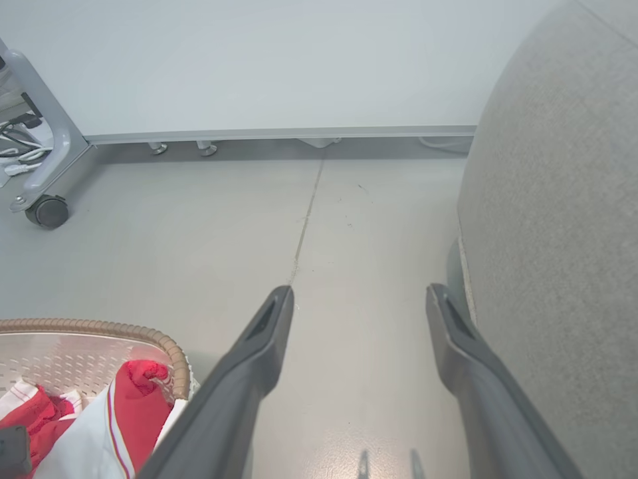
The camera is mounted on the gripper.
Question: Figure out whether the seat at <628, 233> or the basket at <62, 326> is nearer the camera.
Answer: The closer one is the seat.

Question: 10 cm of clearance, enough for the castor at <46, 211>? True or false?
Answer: True

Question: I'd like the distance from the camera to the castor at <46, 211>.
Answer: The depth is 55.9 cm.

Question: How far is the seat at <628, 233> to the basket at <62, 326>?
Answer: I get 38.9 cm.

